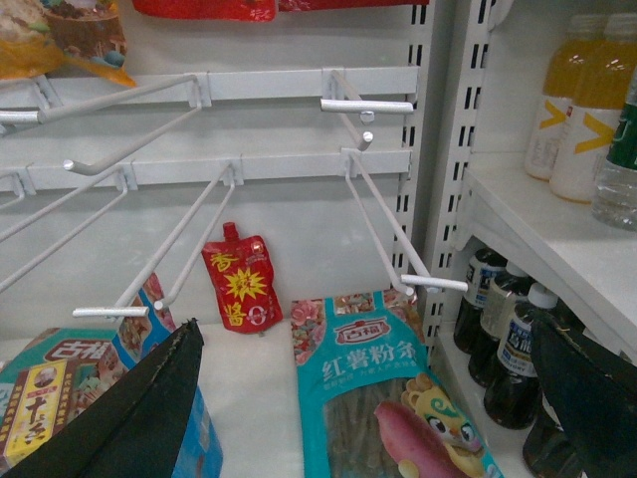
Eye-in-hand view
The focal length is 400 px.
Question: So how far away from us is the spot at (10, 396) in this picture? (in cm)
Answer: It's about 40.0cm away.

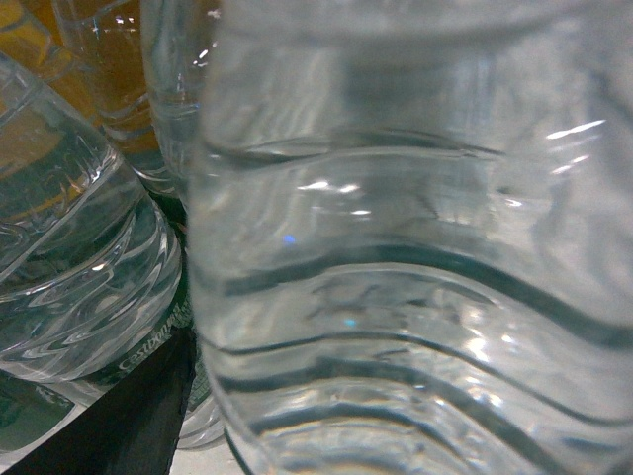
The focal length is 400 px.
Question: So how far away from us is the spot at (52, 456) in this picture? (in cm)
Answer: It's about 6.2cm away.

